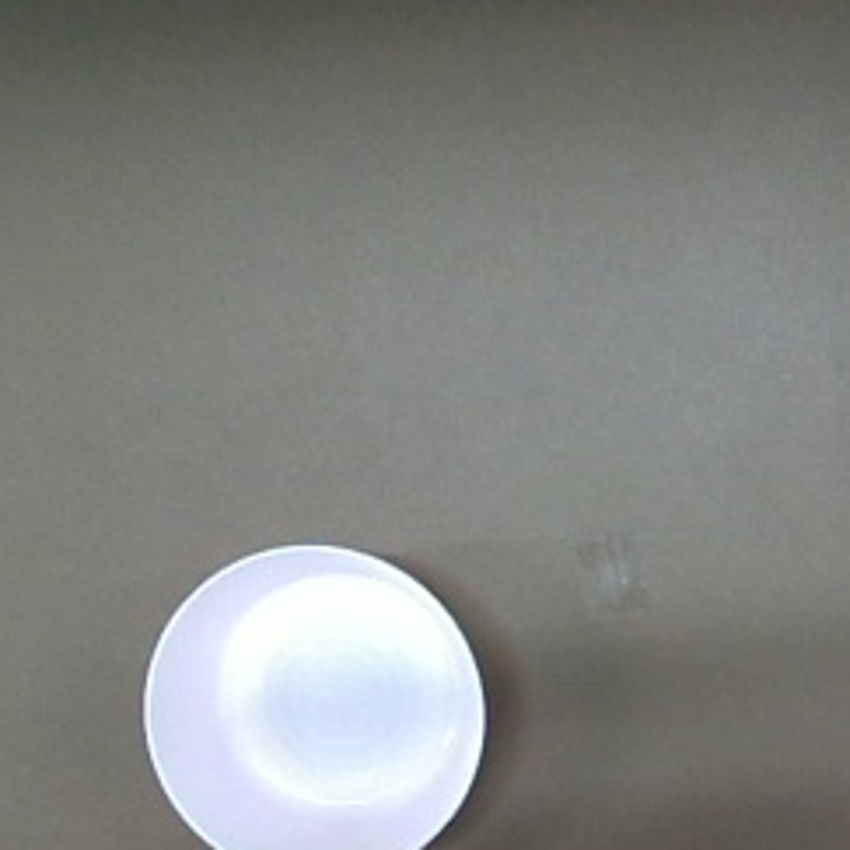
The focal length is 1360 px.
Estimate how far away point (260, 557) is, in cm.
49.5
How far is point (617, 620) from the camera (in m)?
0.506
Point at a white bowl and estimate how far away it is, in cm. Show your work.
Position in the image: (316, 690)
Edge pixels: (145, 715), (484, 715)
Size in pixels = 484 − 145 = 339 px
Actual size ≈ 12.4 cm
Depth = focal length × actual size / size in pixels = 1360 × 12.4 / 339 = 49.7 cm
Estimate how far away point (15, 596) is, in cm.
51.3
